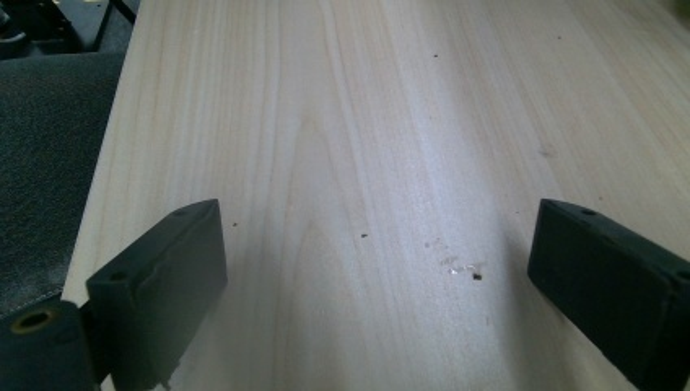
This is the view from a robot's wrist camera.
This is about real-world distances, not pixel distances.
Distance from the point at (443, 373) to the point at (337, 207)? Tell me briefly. Just about 0.053 m.
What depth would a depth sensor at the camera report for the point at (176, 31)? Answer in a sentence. It's 0.150 m away.
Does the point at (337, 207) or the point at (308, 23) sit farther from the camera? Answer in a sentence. The point at (308, 23) is further away.
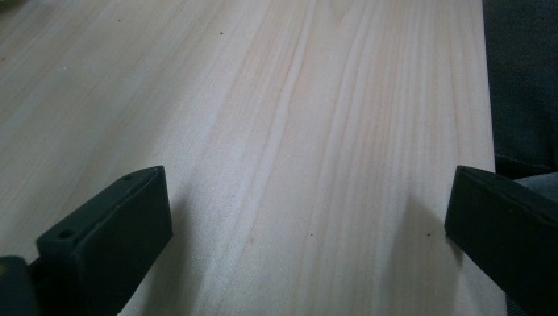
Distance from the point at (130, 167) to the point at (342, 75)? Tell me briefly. Just about 0.096 m.
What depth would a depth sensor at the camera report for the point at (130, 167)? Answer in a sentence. It's 0.106 m away.
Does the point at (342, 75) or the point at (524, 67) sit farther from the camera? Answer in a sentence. The point at (524, 67) is further away.
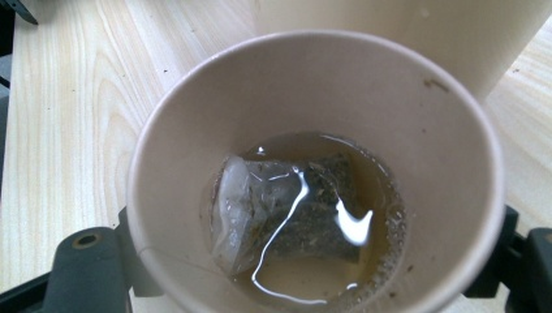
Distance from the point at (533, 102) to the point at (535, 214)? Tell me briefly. Just about 0.070 m.
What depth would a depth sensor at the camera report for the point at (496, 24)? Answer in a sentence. It's 0.092 m away.
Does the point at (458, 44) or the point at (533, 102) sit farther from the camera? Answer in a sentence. The point at (533, 102) is further away.
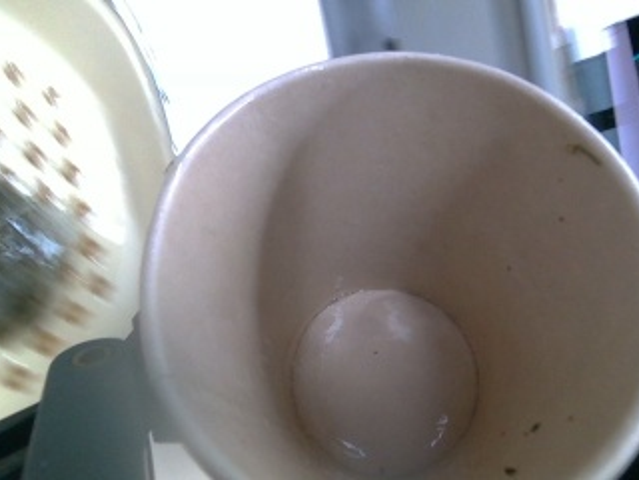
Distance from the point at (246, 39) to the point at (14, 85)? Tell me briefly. Just about 0.259 m.
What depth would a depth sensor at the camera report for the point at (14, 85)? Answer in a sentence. It's 0.132 m away.
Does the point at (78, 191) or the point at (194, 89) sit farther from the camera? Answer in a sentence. The point at (194, 89) is further away.
